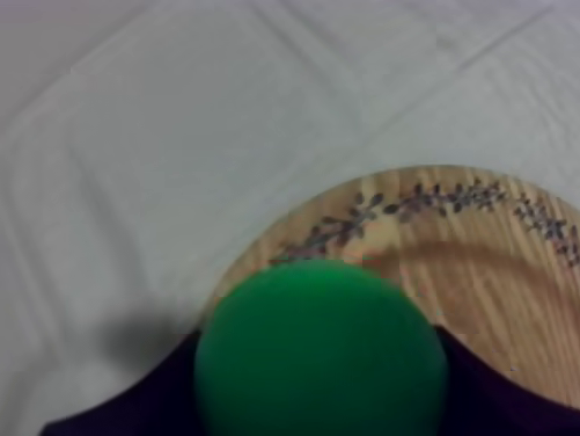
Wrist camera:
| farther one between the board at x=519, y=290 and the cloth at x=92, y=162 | The cloth |
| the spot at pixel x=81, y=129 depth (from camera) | 0.353 meters |
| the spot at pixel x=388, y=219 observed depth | 0.293 meters |
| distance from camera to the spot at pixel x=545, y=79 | 0.304 meters |
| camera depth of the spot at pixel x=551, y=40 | 0.312 meters |
